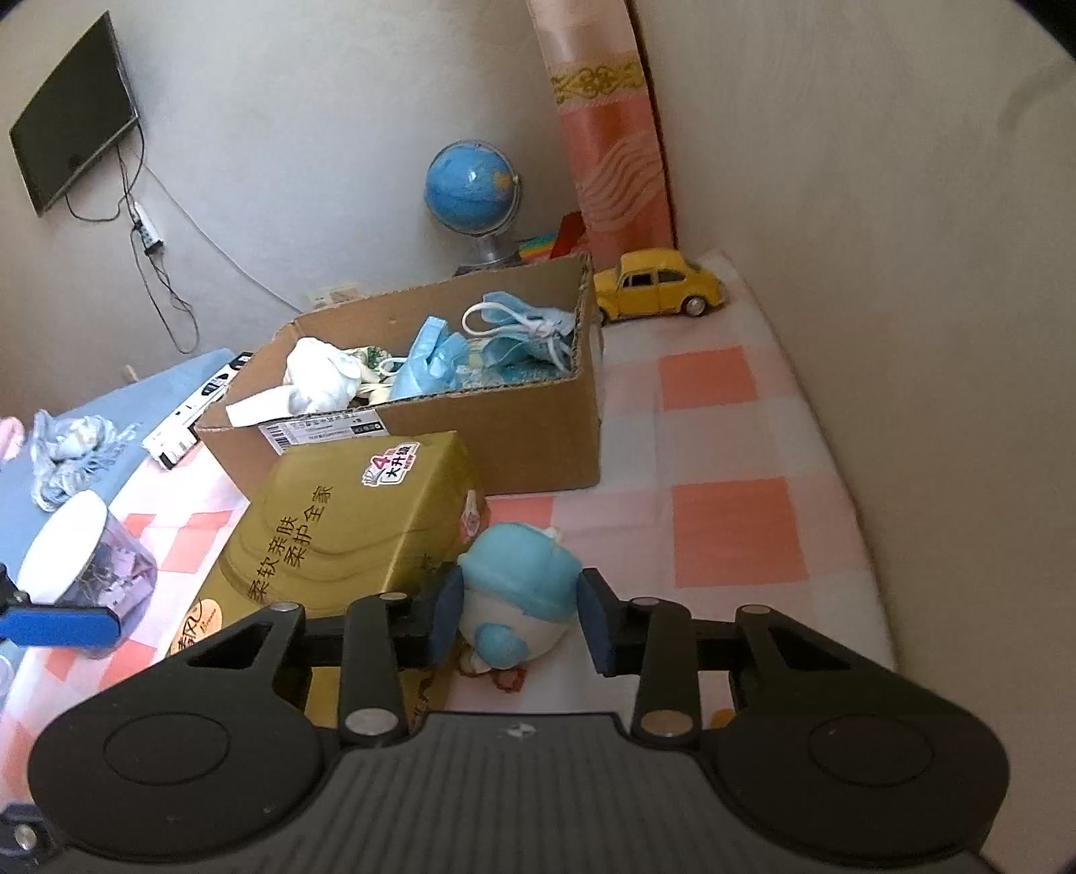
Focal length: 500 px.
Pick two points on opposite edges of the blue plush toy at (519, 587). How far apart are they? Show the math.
Actual span: about 4.9 cm
Edges: (518, 523), (522, 662)
Apparent span = sqrt((522 - 518)^2 + (662 - 523)^2) = 139 px
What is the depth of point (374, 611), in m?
0.09
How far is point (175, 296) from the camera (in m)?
1.33
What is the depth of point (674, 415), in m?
0.26
